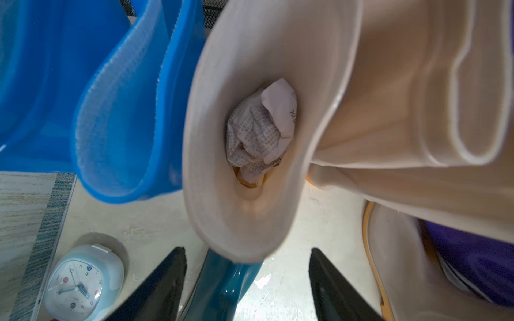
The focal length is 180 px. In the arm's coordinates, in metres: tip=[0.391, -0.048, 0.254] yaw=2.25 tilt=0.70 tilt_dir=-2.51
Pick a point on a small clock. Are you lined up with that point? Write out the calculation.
Small clock: at (84, 284)
Going straight down, the gripper lands at: (243, 217)
Offset right in the image ~ -0.242 m
Offset up in the image ~ -0.088 m
Image right, in the arm's axes = (cos(yaw), sin(yaw)) = (cos(2.25), sin(2.25)) = (-0.628, 0.778)
Image up, in the arm's axes = (-sin(yaw), cos(yaw)) = (-0.778, -0.628)
Move = offset right * image right + offset up * image up = -0.242 * (-0.628, 0.778) + (-0.088) * (-0.778, -0.628) = (0.220, -0.133) m
Target = tip + move = (0.391, -0.048) + (0.220, -0.133) = (0.611, -0.181) m
Distance to move = sqrt(0.220**2 + (-0.133)**2) = 0.257 m
Lined up (within 0.02 m)? 0.257 >= 0.02, so no
